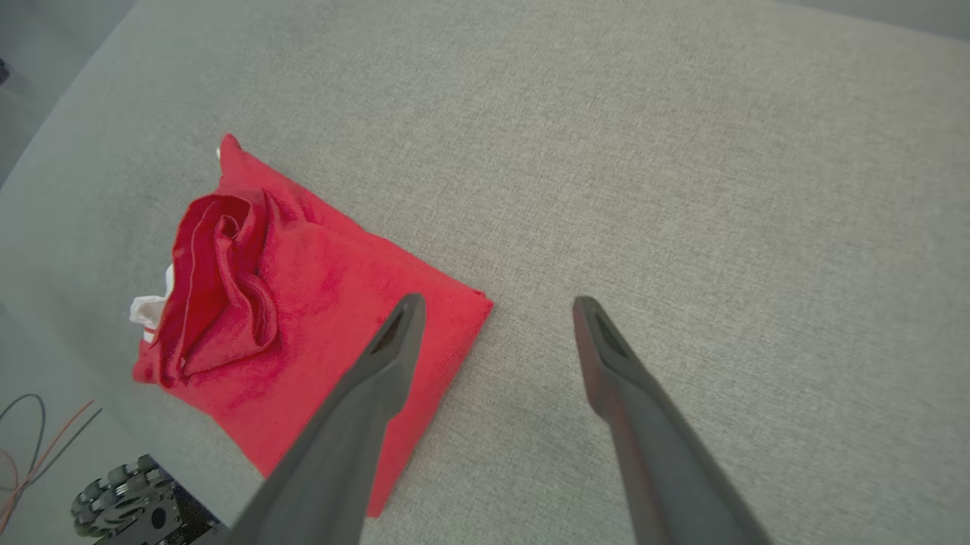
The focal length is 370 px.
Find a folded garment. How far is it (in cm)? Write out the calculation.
Position in the image: (304, 326)
Edges: (237, 445), (357, 224)
Size in the image = √((357 − 237)² + (445 − 224)²) = 251 px
Actual size ≈ 14.7 cm
Distance from the camera = focal length × actual size / size in the image = 370 × 14.7 / 251 = 21.7 cm
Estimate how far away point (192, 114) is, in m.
0.33
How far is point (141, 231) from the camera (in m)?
0.31
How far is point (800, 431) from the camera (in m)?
0.17
